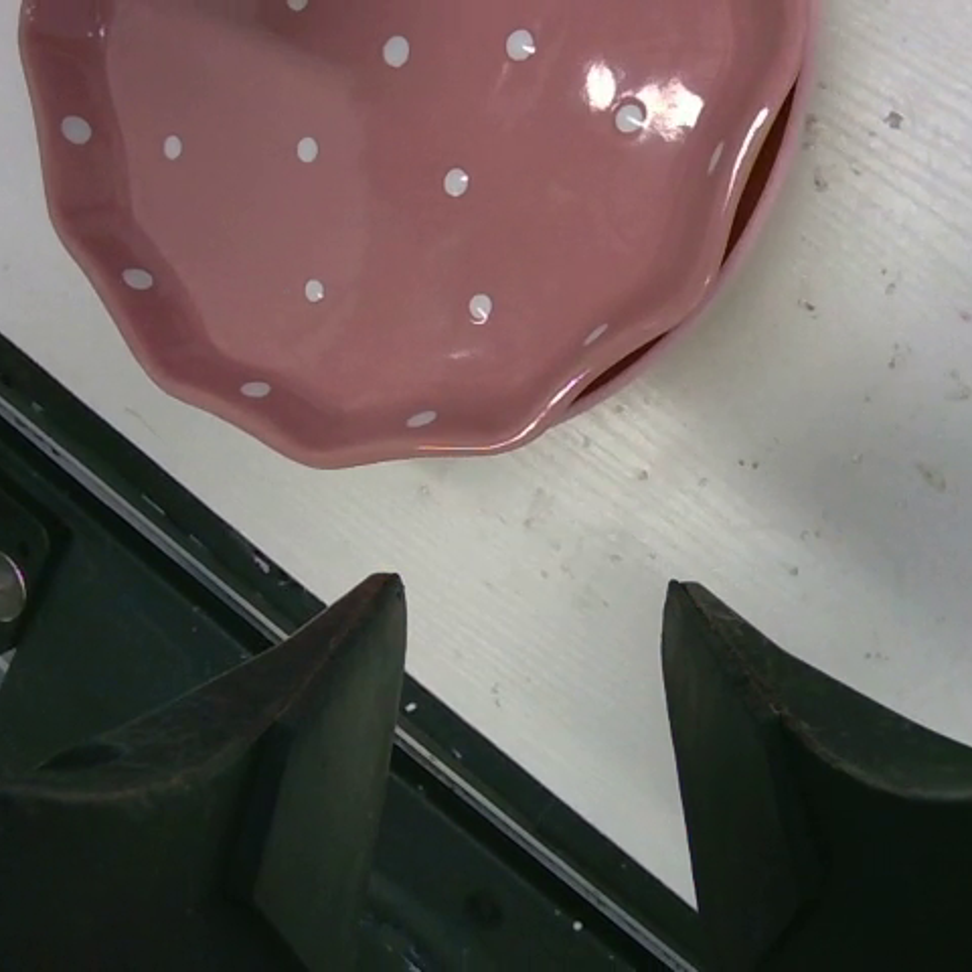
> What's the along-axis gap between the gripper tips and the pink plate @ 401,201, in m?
Roughly 0.131 metres.
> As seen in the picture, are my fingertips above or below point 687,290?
In the picture, the fingertips are below point 687,290.
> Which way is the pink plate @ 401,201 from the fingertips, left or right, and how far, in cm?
Approximately 3.7 centimetres left.
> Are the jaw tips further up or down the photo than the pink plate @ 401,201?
In the photo, the jaw tips appear further down.
